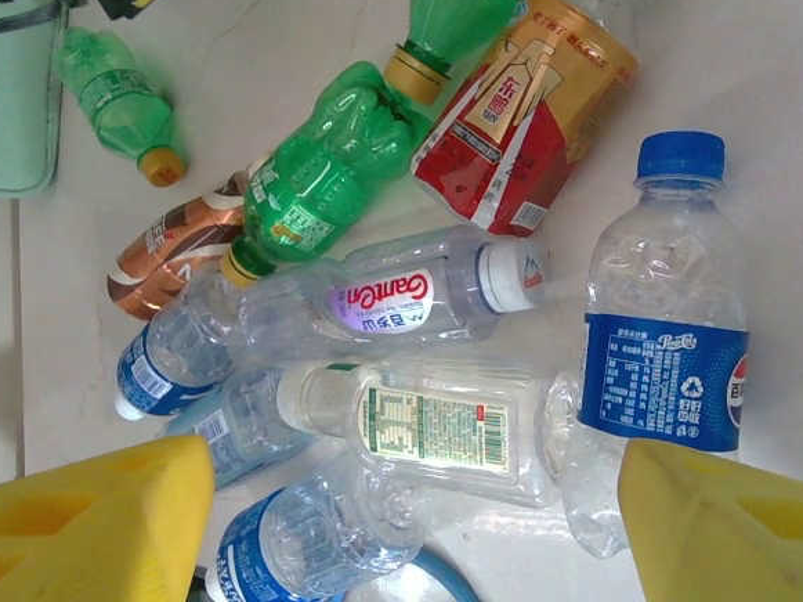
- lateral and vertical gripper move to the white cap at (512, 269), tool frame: Right 0.040 metres, then down 0.030 metres.
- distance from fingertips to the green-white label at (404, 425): 0.148 metres.
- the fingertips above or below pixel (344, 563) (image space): Above.
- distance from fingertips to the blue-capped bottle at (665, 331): 0.121 metres.
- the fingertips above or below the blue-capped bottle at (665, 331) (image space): Below.
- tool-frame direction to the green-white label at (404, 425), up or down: Down.
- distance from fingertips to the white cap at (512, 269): 0.145 metres.
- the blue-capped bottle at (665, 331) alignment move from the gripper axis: Right 0.083 metres, then down 0.027 metres.
